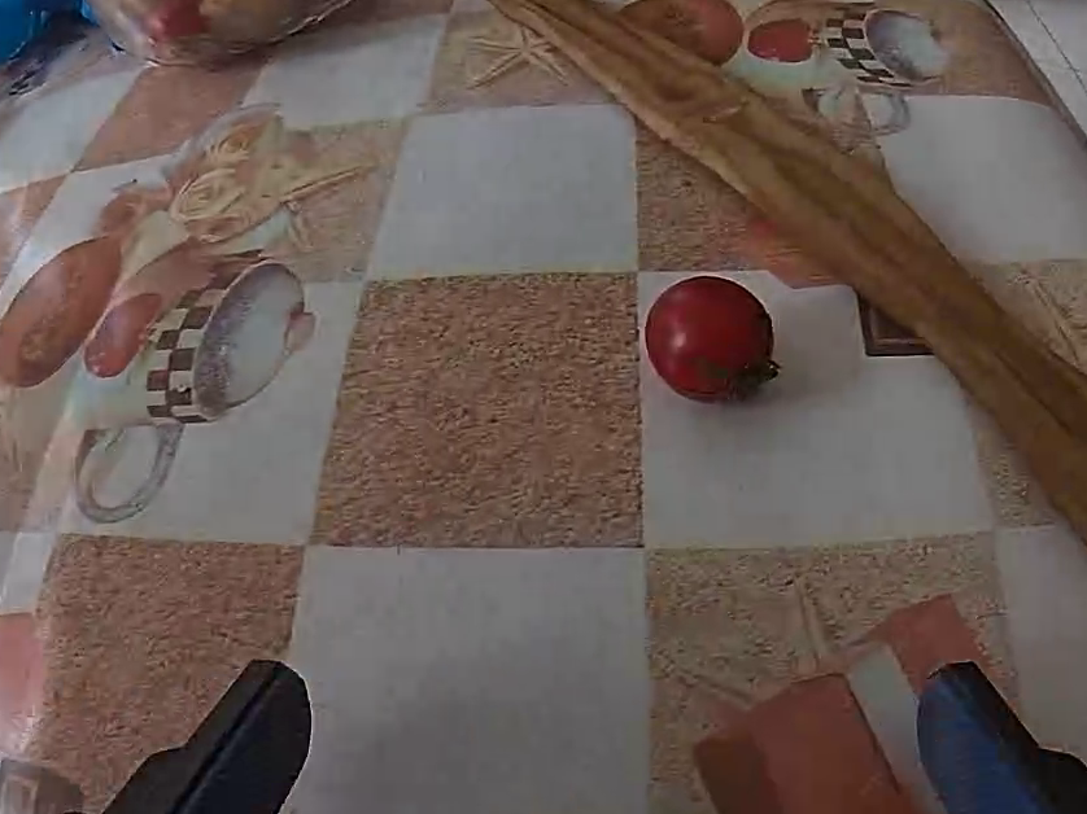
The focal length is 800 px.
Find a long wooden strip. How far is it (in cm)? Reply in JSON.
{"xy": [812, 196], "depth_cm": 16.5}
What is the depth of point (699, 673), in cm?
12.3
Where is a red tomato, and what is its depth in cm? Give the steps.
Pixel: (711, 338)
Edges: (701, 276), (717, 404)
Size in the image = √((717 − 701)² + (404 − 276)²) = 129 px
Physical size ≈ 2.3 cm
Distance from the camera = focal length × physical size / size in the image = 800 × 2.3 / 129 = 14.3 cm
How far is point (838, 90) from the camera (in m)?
0.200
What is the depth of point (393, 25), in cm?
23.9
